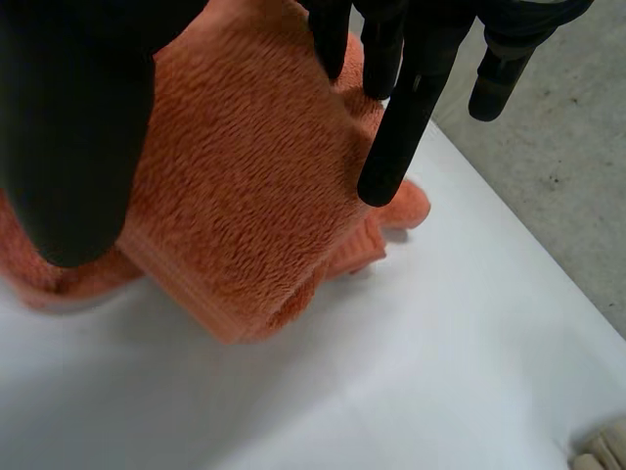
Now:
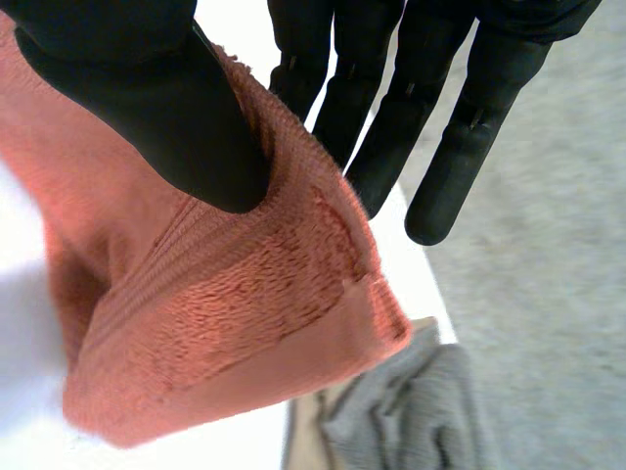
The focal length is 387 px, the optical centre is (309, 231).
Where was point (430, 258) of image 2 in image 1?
[613, 317]
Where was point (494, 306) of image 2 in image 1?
out of view
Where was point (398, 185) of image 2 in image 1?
[537, 240]
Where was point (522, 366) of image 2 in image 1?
out of view
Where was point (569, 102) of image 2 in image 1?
out of view
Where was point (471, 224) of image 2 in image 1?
out of view
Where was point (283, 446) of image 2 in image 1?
out of view
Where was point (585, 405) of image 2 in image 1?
out of view
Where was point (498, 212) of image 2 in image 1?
out of view
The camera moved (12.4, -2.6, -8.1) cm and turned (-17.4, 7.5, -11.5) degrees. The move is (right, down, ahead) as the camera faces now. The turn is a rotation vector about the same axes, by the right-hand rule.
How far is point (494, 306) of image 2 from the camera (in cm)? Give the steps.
In image 1: out of view, so can't triangulate
Estimated depth ≈ 65.6 cm
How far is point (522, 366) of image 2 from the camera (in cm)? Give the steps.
In image 1: out of view, so can't triangulate
Estimated depth ≈ 64.5 cm
